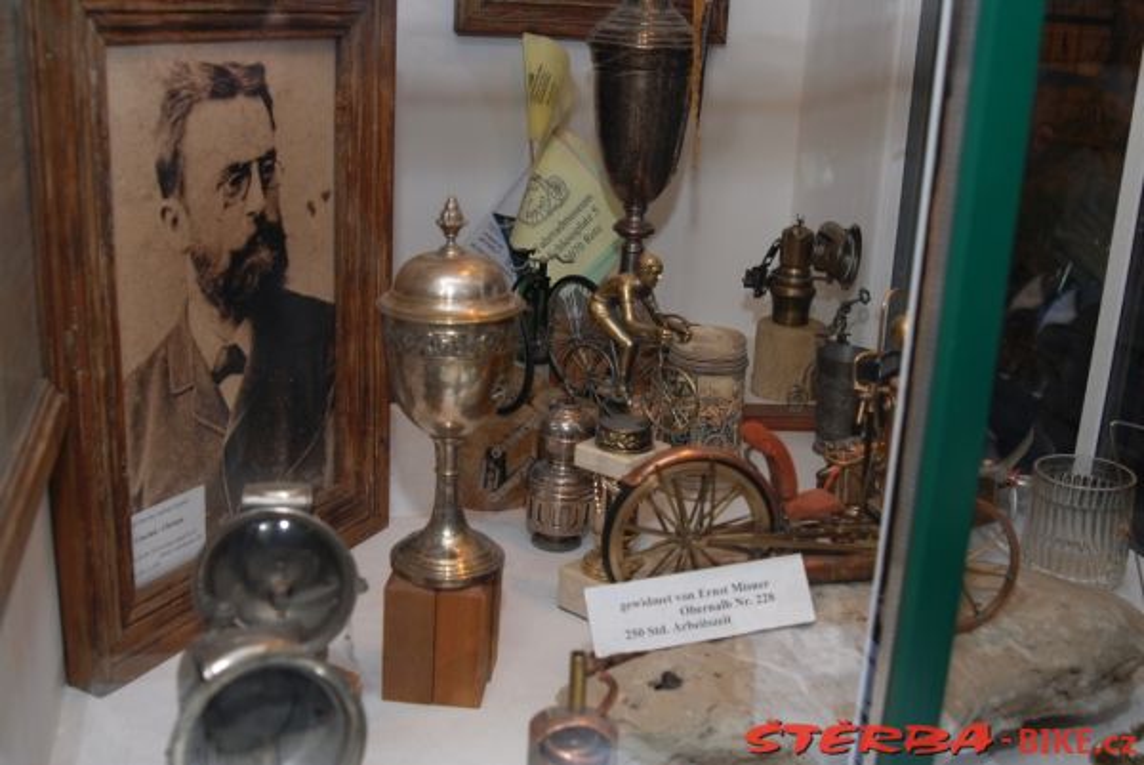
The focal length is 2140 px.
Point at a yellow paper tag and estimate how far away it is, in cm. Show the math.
Position in the image: (569, 210)
Edges: (557, 130), (578, 271)
Span in pixels = sqrt((578 - 557)^2 + (271 - 130)^2) = 143 px
Actual span ≈ 10.8 cm
Distance from the camera = focal length * actual span / span in pixels = 2140 * 10.8 / 143 = 161.6 cm
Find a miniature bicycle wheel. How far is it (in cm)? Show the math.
Position in the image: (687, 516)
Edges: (601, 542), (773, 489)
Span in pixels = sqrt((773 - 601)^2 + (542 - 489)^2) = 180 px
Actual span ≈ 10.7 cm
Distance from the camera = focal length * actual span / span in pixels = 2140 * 10.7 / 180 = 127.2 cm
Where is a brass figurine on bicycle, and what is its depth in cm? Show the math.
Position in the image: (632, 319)
Edges: (628, 405), (641, 254)
Span in pixels = sqrt((641 - 628)^2 + (405 - 254)^2) = 152 px
Actual span ≈ 9.9 cm
Distance from the camera = focal length * actual span / span in pixels = 2140 * 9.9 / 152 = 139.4 cm
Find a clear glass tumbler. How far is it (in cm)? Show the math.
Position in the image: (1080, 519)
Edges: (1080, 582), (1082, 454)
Span in pixels = sqrt((1082 - 1080)^2 + (582 - 454)^2) = 128 px
Actual span ≈ 8.1 cm
Distance from the camera = focal length * actual span / span in pixels = 2140 * 8.1 / 128 = 135.4 cm
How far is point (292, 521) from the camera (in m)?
1.094
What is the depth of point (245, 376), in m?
1.309
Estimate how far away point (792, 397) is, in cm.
164.5
